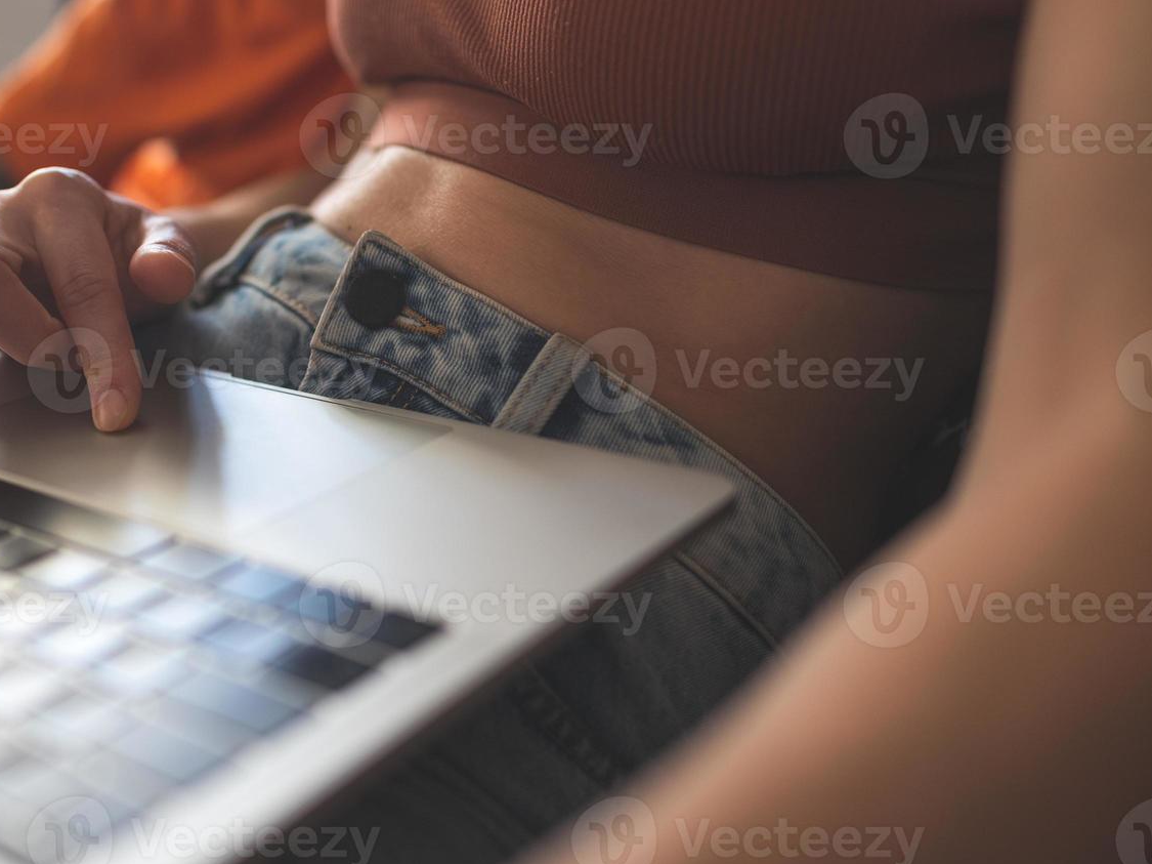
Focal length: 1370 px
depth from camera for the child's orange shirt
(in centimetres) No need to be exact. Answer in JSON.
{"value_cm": 84}
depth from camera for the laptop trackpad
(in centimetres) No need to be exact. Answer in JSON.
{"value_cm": 41}
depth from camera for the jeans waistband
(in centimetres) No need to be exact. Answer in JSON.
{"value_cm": 45}
